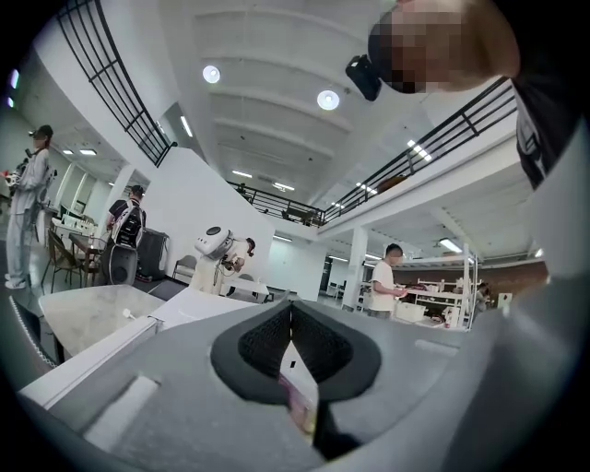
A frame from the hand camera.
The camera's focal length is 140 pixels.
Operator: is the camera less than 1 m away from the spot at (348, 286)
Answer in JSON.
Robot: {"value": false}
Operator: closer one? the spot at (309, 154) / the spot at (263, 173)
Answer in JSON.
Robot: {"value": "spot at (309, 154)"}
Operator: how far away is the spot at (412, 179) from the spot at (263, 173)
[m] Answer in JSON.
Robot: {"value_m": 5.87}
